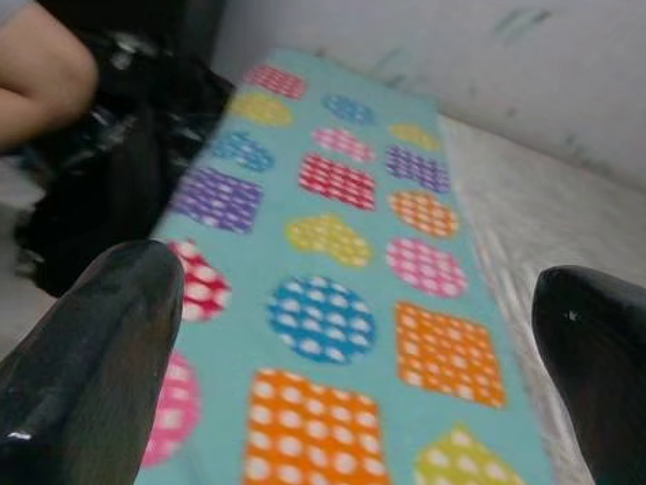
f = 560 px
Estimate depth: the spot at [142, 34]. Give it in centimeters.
roughly 105.0cm
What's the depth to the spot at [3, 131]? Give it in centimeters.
roughly 74.2cm
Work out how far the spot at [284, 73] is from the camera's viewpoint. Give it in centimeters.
roughly 121.4cm
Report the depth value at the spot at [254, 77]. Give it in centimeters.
roughly 113.3cm
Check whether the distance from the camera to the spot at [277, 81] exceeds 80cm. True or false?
true
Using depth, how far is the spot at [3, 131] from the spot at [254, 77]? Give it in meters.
roughly 0.521m
